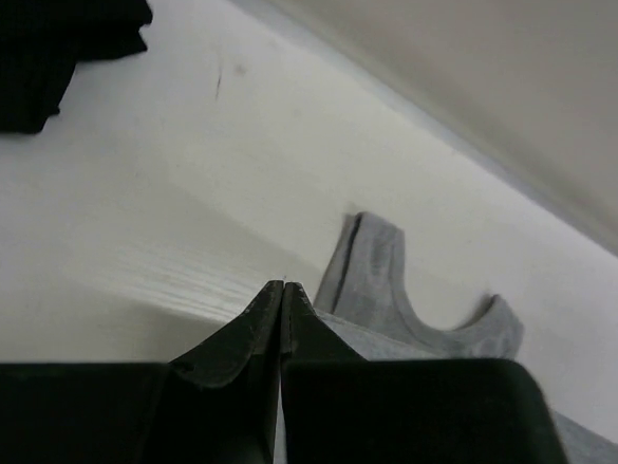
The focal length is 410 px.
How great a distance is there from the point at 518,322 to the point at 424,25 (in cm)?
28.1

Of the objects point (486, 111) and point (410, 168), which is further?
point (486, 111)

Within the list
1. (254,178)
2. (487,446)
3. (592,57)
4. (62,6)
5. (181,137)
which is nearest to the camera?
(487,446)

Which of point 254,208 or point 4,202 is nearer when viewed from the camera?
point 4,202

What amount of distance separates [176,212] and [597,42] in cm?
31.0

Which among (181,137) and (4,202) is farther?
(181,137)

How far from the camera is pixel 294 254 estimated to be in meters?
0.281

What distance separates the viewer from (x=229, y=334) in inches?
3.65

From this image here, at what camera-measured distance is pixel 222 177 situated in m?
0.263

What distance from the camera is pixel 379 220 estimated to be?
0.326m

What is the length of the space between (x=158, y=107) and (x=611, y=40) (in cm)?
30.9

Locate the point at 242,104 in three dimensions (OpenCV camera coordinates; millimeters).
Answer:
(-45, -87, 281)

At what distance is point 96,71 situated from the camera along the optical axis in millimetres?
234

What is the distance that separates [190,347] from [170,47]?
0.187 metres

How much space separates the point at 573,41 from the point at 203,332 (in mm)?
322

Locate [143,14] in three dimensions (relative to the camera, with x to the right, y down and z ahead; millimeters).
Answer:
(-88, -115, 217)

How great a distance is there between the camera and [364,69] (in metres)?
0.353

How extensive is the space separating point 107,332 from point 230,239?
0.088m

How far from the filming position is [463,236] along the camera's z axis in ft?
1.241

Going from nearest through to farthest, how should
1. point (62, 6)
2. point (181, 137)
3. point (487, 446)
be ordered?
point (487, 446), point (62, 6), point (181, 137)

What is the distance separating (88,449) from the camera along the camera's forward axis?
1.13 inches

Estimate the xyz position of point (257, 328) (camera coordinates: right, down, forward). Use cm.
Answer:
(-1.2, 2.3, 9.7)

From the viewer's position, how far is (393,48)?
344mm
